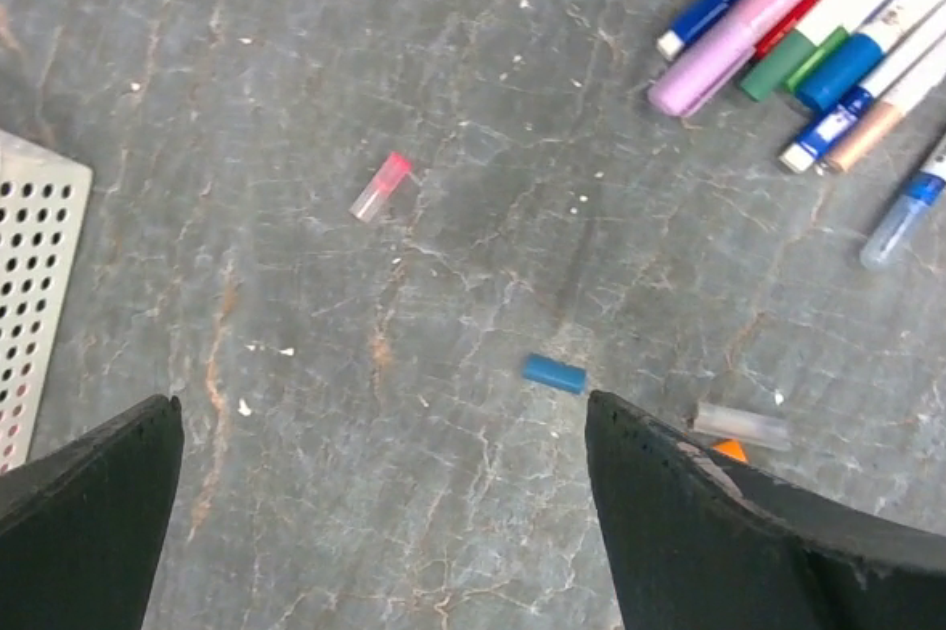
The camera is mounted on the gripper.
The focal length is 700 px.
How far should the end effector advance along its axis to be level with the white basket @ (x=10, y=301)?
0.185 metres
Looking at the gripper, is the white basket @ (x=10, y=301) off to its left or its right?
left
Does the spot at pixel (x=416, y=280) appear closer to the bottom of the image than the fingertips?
no
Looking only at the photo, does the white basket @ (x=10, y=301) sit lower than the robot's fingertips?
no
